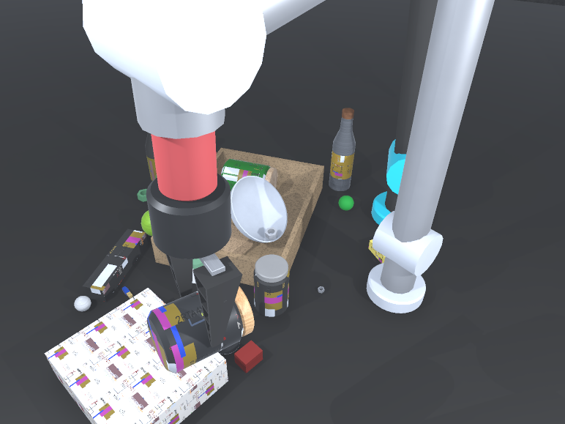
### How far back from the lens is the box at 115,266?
98.8cm

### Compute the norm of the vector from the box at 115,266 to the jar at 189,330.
55.7cm

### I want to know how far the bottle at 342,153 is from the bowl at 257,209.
27.5cm

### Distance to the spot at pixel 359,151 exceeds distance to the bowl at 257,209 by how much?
32.7cm

